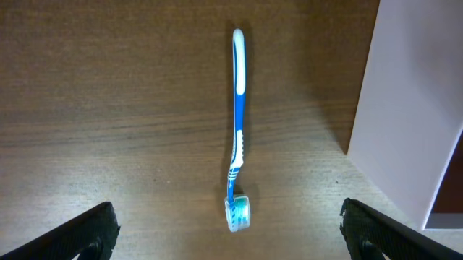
Input: Could you tell me how far to the left or right the blue toothbrush is from the fingers? (Unit: centimeters)
Output: Right: 0.5 cm.
Input: Along the approach direction, how far must the gripper still advance to reach the blue toothbrush?
A: 6.1 cm
B: 10.8 cm
C: 3.4 cm
D: 19.1 cm
Output: B: 10.8 cm
